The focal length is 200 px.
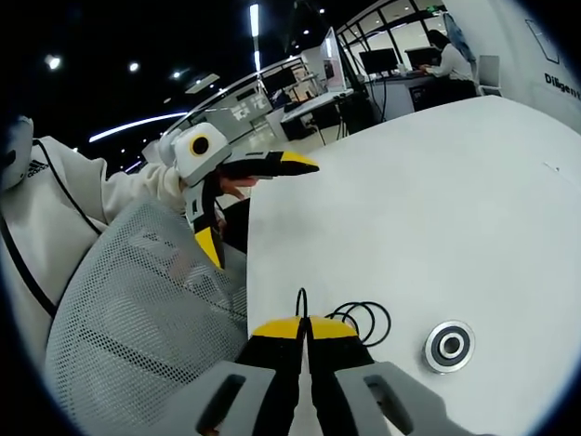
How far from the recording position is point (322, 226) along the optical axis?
272 millimetres

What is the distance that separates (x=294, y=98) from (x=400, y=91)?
2.60 meters

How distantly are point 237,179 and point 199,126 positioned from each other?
0.328ft

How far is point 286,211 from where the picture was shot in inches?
13.52

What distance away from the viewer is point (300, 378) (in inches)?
5.02

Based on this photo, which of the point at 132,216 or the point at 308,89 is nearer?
the point at 132,216

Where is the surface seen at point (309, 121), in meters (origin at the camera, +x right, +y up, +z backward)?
(0.338, 1.850, -3.438)

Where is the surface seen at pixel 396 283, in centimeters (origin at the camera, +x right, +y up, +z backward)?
(9.9, -6.1, -15.9)

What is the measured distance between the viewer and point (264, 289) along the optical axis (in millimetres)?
229

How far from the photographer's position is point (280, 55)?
3.69 m

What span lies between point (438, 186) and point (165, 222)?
0.39 m

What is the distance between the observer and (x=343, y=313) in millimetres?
161

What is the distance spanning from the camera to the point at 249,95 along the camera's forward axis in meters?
4.22

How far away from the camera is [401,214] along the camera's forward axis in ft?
0.72

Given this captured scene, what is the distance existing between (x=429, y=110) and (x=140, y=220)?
0.78 m

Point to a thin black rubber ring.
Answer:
(301, 300)

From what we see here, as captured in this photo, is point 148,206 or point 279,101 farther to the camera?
point 279,101
